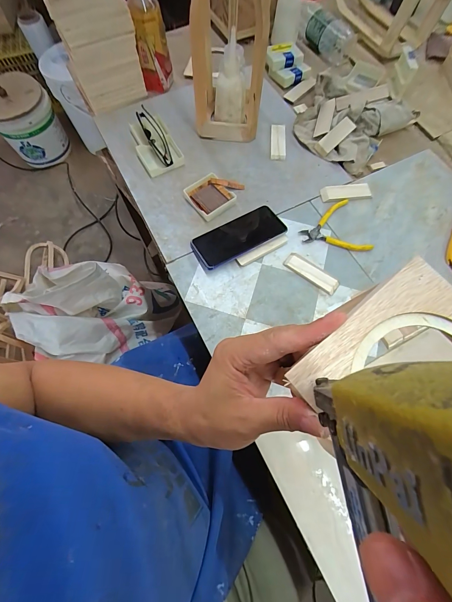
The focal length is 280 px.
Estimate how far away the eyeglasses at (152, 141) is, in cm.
56.2
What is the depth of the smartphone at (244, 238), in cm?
50.5
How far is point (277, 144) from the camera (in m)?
0.582
